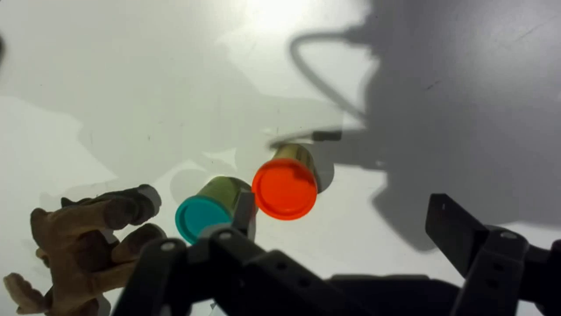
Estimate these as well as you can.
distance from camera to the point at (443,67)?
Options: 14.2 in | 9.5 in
9.5 in
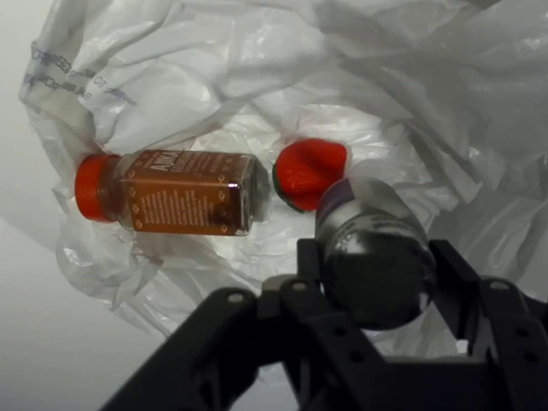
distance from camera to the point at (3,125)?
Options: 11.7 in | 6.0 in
11.7 in
